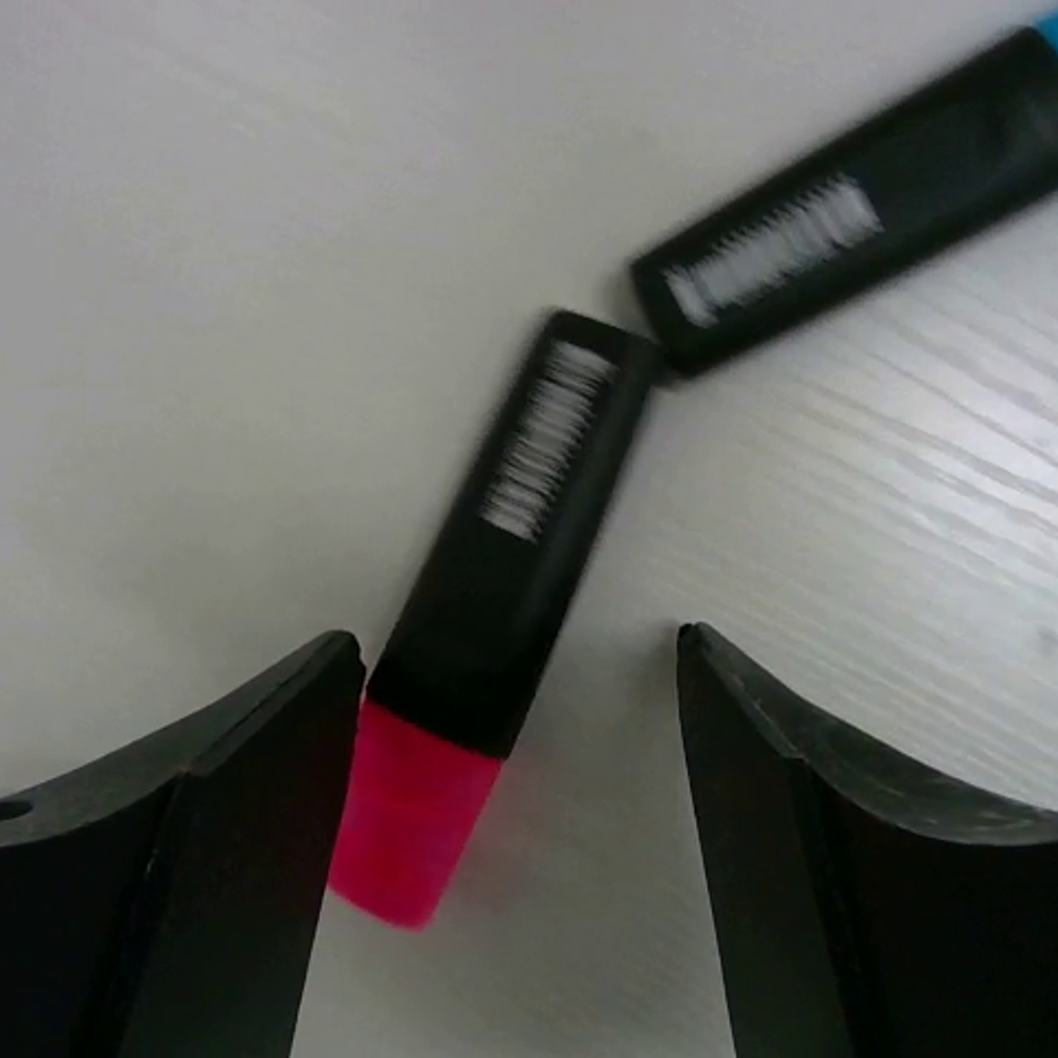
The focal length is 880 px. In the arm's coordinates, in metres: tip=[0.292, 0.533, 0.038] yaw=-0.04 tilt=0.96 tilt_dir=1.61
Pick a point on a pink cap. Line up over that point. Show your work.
Pink cap: pixel (419, 787)
Where the gripper would land: (518, 648)
Gap right in the image ≈ -0.014 m
Gap up in the image ≈ -0.022 m
Image right, in the arm's axes = (cos(yaw), sin(yaw)) = (cos(-0.04), sin(-0.04)) = (0.999, -0.040)
Image up, in the arm's axes = (-sin(yaw), cos(yaw)) = (0.040, 0.999)
Move = gap right × image right + gap up × image up = -0.014 × (0.999, -0.040) + (-0.022) × (0.040, 0.999) = (-0.015, -0.021) m
Goal = tip + move = (0.292, 0.533) + (-0.015, -0.021) = (0.277, 0.512) m
Distance to move = √((-0.015)² + (-0.021)²) = 0.026 m
Lined up to begin with (within 0.02 m)? 0.026 ≥ 0.02, so no
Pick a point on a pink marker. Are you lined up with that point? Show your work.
Pink marker: pixel (452, 682)
Where the gripper would land: (518, 648)
Gap right in the image ≈ -0.009 m
Gap up in the image ≈ -0.005 m
Image right, in the arm's axes = (cos(yaw), sin(yaw)) = (cos(-0.04), sin(-0.04)) = (0.999, -0.040)
Image up, in the arm's axes = (-sin(yaw), cos(yaw)) = (0.040, 0.999)
Move = gap right × image right + gap up × image up = -0.009 × (0.999, -0.040) + (-0.005) × (0.040, 0.999) = (-0.009, -0.005) m
Goal = tip + move = (0.292, 0.533) + (-0.009, -0.005) = (0.283, 0.528) m
Distance to move = √((-0.009)² + (-0.005)²) = 0.010 m
Lined up (within 0.02 m)? 0.010 < 0.02, so yes
